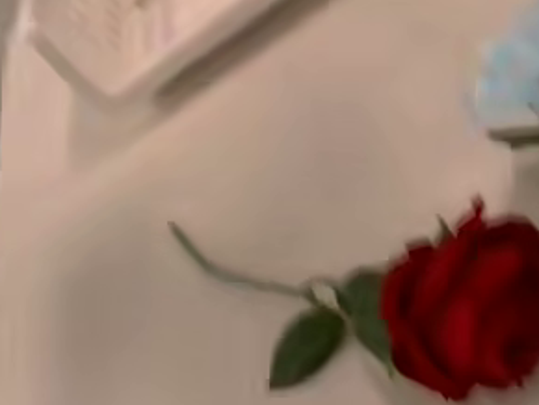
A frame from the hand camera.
<question>how long is the thing, the serrated leaf at column 303, row 346
Report lengths in millimetres.</question>
<answer>56</answer>
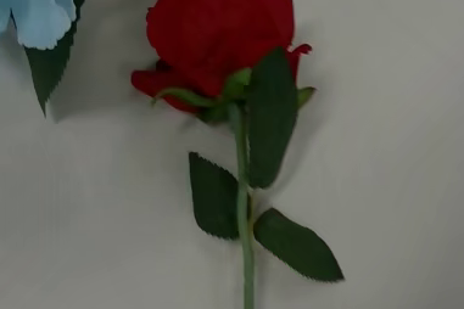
<question>how long is the thing, the broad serrated leaf at column 213, row 192
Report lengths in millimetres.</question>
<answer>40</answer>
